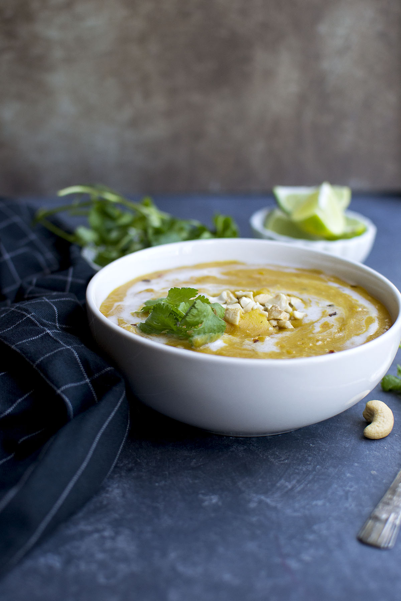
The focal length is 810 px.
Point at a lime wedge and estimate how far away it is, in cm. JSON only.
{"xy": [304, 192], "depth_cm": 62.4}
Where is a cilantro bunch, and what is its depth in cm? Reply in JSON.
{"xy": [125, 224], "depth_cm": 55.5}
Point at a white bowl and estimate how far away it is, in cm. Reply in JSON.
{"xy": [326, 246], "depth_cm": 55.0}
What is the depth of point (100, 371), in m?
0.38
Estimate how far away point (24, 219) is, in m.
0.55
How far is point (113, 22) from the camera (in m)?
0.82
